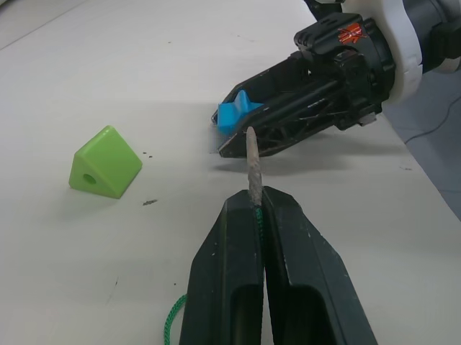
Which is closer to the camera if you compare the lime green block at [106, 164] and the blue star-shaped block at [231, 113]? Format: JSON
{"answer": "lime green block"}
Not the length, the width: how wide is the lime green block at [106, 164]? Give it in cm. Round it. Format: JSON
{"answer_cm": 4}
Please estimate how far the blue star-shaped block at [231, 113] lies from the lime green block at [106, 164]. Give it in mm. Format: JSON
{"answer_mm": 82}
